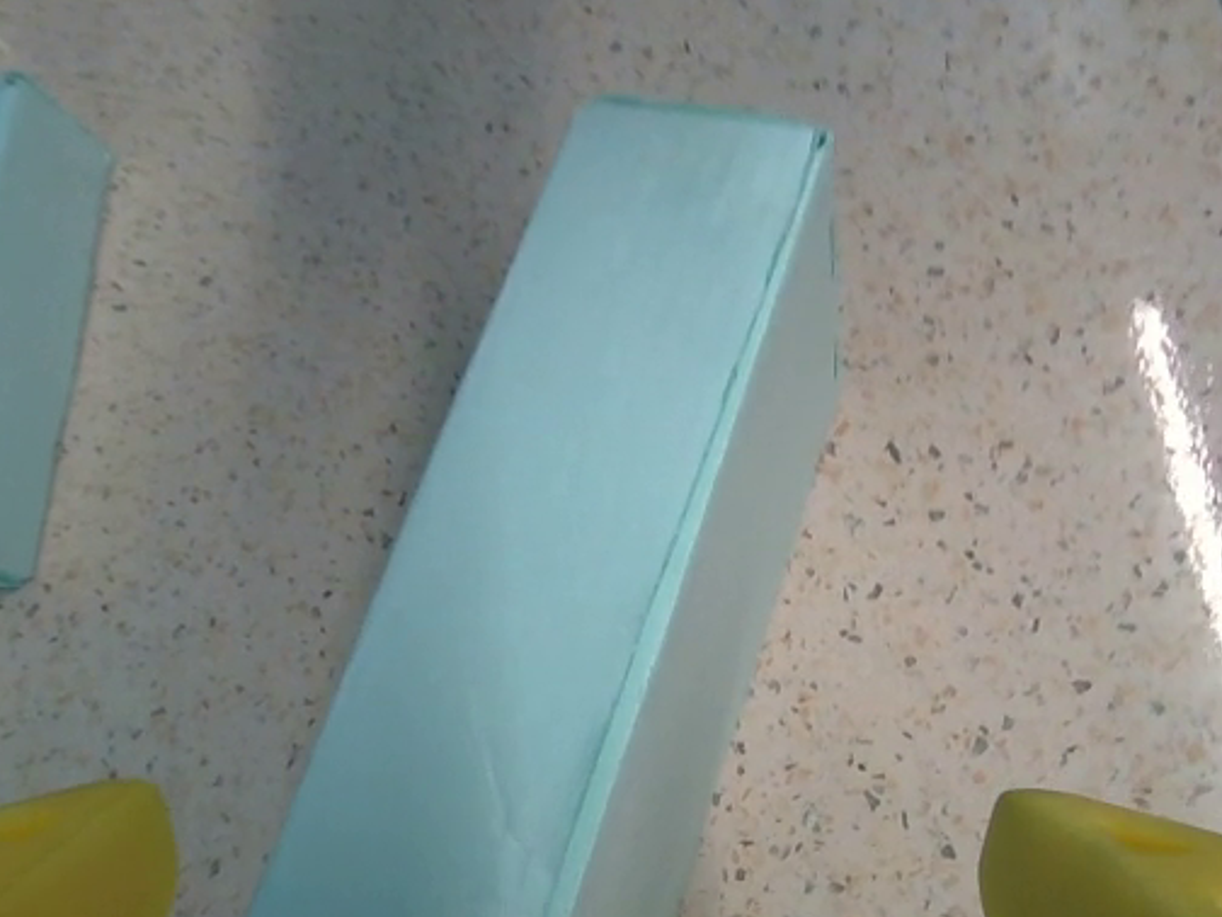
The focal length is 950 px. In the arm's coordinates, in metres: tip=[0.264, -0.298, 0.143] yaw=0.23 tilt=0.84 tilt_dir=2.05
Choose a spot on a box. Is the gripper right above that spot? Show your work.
Box: at (563, 641)
Where the gripper would land: (656, 832)
Error right in the picture ≈ -0.010 m
Error up in the picture ≈ 0.024 m
Picture right, in the arm's axes = (cos(yaw), sin(yaw)) = (cos(0.23), sin(0.23)) = (0.974, 0.228)
Picture up, in the arm's axes = (-sin(yaw), cos(yaw)) = (-0.228, 0.974)
Move = error right * picture right + error up * picture up = -0.010 * (0.974, 0.228) + 0.024 * (-0.228, 0.974) = (-0.015, 0.021) m
New position = tip + move = (0.264, -0.298) + (-0.015, 0.021) = (0.249, -0.277) m
Length of the move = sqrt((-0.015)^2 + 0.021^2) = 0.026 m
Lined up (within 0.02 m)? 0.026 >= 0.02, so no
